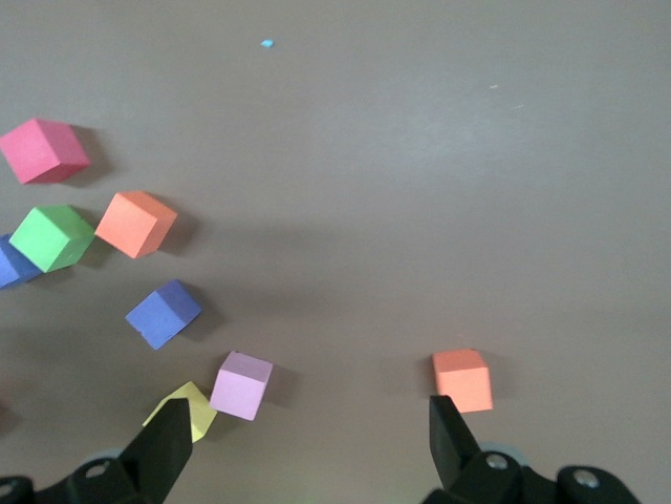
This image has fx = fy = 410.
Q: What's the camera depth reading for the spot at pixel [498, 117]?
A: 19.9 inches
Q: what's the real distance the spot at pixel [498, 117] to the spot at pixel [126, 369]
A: 24.8 inches
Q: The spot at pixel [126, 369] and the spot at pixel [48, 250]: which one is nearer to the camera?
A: The spot at pixel [48, 250]
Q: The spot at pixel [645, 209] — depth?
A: 20.3 inches
